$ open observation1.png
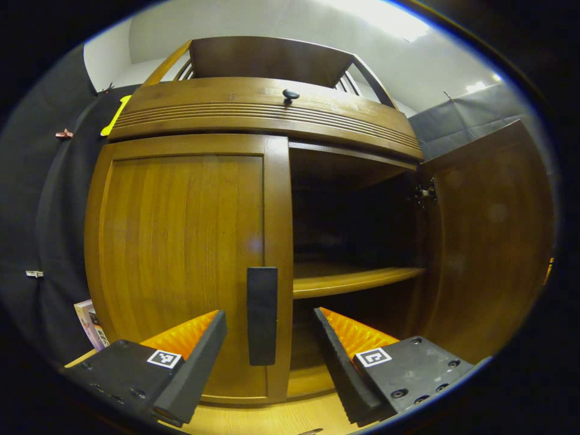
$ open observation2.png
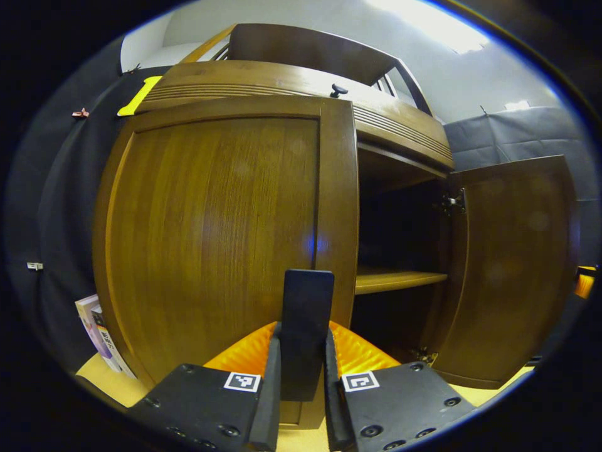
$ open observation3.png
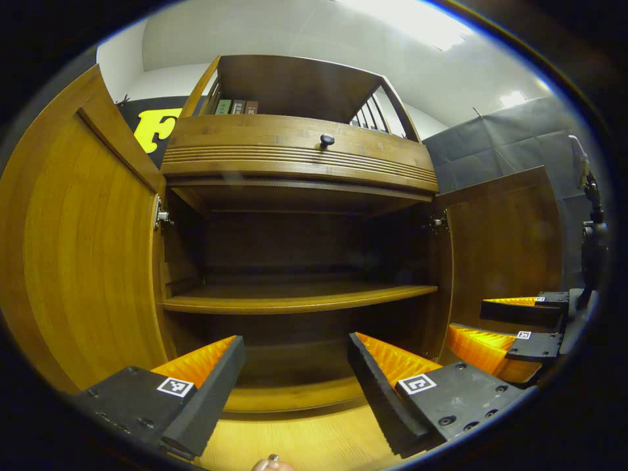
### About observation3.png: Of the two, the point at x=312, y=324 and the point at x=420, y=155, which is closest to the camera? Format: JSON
{"estimate": "point at x=420, y=155"}

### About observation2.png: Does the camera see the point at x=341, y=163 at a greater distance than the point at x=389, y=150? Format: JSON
{"estimate": false}

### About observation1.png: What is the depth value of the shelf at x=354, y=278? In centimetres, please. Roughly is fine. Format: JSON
{"estimate_cm": 29}

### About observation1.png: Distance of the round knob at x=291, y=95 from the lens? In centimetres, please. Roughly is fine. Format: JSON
{"estimate_cm": 24}

